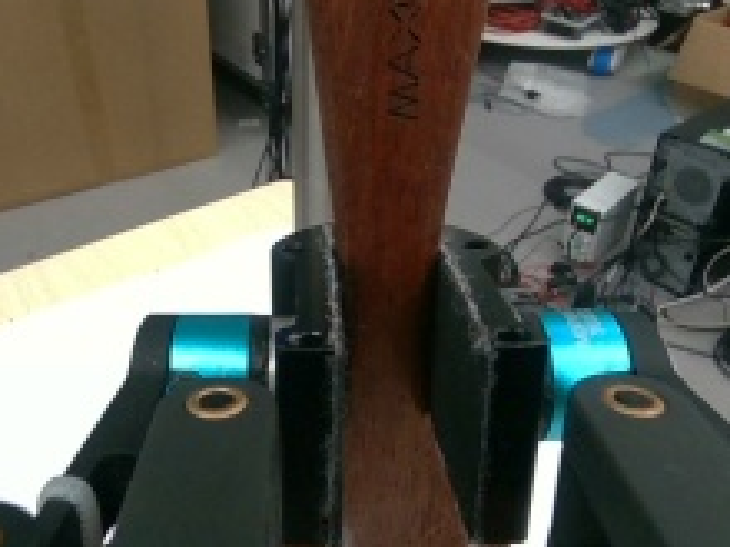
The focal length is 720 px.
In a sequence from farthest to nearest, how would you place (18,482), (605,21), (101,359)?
(605,21)
(101,359)
(18,482)

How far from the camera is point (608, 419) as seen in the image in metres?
0.07

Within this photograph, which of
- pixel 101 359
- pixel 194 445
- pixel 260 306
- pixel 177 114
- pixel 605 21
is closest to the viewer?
pixel 194 445

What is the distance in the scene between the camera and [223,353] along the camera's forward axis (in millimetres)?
81

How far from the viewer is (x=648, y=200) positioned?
1678 mm

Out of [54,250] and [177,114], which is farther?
[177,114]

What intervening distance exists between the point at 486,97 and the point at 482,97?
0.01 meters

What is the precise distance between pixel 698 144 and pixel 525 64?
4.544ft

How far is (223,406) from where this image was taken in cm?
6.6

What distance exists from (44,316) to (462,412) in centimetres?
55.5

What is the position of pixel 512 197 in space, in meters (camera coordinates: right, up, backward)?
(0.414, 0.217, -2.085)

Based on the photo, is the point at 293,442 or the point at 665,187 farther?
the point at 665,187

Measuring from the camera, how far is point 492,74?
2.80 m

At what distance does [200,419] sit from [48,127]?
76.78 inches

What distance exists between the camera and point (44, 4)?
1.64 meters

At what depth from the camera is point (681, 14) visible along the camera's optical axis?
2.96 metres

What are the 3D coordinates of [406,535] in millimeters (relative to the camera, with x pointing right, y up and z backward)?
(6, -39, -108)

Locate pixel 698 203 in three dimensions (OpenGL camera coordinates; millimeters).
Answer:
(704, 149, -1589)

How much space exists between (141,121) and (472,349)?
2.00m

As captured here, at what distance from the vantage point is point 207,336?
3.26 inches

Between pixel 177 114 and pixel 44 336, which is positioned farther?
pixel 177 114

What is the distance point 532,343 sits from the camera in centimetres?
7.5
